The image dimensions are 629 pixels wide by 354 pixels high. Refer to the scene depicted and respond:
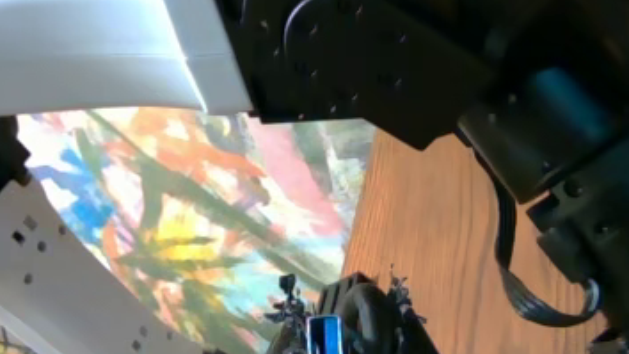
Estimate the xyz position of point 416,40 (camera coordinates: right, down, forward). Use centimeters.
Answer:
(2.5, -3.4, 13.9)

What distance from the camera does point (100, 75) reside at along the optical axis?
177 millimetres

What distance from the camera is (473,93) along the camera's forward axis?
0.146 meters

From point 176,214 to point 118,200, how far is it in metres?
0.134

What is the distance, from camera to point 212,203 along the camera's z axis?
3.936 ft

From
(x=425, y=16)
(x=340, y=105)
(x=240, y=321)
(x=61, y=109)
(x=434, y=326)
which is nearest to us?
(x=425, y=16)

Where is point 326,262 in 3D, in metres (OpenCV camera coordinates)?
(0.026, 0.180, 1.238)

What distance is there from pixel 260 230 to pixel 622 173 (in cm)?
108.9

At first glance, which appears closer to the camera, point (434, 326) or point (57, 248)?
point (57, 248)

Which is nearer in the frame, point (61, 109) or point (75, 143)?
point (61, 109)

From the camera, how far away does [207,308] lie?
58.20 inches

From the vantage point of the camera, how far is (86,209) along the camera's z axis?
4.330ft

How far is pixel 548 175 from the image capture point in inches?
6.42

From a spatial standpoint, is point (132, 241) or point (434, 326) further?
point (132, 241)

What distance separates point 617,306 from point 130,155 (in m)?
1.097

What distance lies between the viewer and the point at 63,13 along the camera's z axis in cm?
16.4

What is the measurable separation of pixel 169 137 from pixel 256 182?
18.4 centimetres

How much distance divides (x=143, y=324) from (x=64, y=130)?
878mm

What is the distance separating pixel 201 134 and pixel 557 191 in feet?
3.123

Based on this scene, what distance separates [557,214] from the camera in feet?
0.546

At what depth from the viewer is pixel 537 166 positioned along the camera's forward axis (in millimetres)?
164

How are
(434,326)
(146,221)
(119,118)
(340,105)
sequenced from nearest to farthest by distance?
1. (340,105)
2. (434,326)
3. (119,118)
4. (146,221)

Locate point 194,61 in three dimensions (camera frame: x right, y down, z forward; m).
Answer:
(-0.033, -0.032, 0.160)
